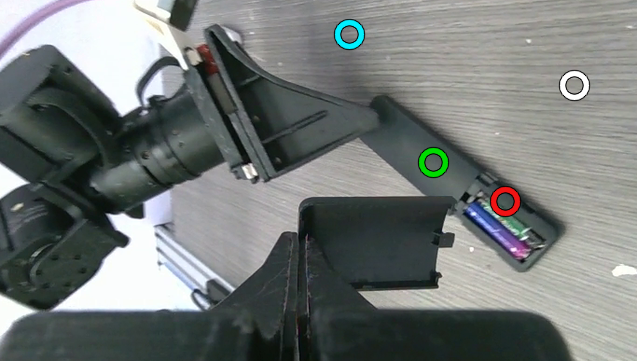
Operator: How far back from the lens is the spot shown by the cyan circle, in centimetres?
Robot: 31.9
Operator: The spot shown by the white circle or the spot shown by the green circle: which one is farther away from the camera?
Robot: spot shown by the green circle
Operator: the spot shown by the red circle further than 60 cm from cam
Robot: No
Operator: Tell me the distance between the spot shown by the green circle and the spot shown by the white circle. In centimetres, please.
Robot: 8.9
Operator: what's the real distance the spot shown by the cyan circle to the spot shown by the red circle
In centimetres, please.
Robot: 17.2
